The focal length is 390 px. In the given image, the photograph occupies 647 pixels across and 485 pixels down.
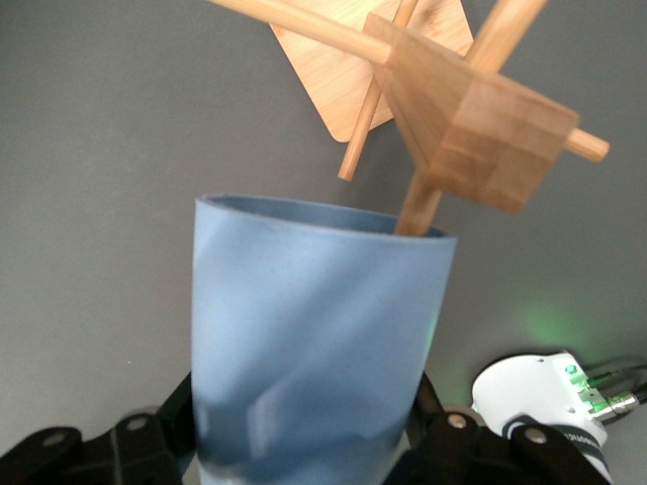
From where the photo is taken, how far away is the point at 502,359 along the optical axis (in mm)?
593

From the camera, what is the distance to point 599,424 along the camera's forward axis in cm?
54.6

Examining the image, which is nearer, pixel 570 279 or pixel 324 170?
pixel 324 170

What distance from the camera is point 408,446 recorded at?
22.6 centimetres

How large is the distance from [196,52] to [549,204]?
1.387ft

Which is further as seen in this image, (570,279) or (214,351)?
(570,279)

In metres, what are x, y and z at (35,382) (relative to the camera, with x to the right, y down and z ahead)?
(-0.500, 0.239, 0.668)

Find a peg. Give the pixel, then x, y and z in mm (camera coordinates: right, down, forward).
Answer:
(420,207), at (25, -10, 106)

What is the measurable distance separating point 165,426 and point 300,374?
2.14 inches

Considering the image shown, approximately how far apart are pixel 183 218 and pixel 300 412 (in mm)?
432

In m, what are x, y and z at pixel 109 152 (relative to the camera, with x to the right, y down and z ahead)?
(-0.246, -0.105, 0.441)

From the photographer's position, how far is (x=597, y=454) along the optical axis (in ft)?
1.553

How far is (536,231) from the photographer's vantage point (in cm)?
47.7

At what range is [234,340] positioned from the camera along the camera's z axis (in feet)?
0.311

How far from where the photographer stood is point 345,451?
0.101 meters

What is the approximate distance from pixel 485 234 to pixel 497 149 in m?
0.432

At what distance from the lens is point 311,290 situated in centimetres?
8.3
